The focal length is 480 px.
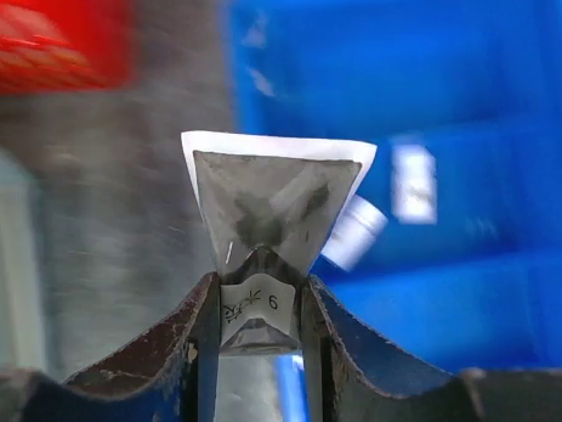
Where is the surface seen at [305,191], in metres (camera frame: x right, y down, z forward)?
(0.007, -0.006, 0.144)

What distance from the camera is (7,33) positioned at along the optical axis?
0.207 metres

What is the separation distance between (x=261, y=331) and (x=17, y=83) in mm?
245

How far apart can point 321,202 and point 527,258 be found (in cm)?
25.6

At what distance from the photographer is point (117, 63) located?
10.72 inches

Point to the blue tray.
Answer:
[463,80]

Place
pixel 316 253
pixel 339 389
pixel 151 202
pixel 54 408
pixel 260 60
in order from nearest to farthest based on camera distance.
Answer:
pixel 54 408 < pixel 339 389 < pixel 316 253 < pixel 260 60 < pixel 151 202

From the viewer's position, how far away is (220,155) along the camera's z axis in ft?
0.463

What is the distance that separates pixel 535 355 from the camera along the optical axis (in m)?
0.341

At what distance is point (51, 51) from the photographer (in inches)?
9.29

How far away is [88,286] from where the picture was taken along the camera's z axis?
32.8 centimetres

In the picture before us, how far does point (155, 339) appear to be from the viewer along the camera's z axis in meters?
0.093

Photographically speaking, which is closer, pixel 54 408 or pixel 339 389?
pixel 54 408

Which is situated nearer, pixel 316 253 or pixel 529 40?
pixel 316 253

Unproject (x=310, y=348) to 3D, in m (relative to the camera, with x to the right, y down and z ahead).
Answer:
(0.007, 0.033, 0.114)

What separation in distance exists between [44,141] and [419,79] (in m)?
0.272

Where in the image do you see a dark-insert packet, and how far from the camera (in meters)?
[274,208], 0.144 meters

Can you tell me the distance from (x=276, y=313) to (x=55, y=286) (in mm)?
238

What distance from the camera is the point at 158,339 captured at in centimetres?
9.3
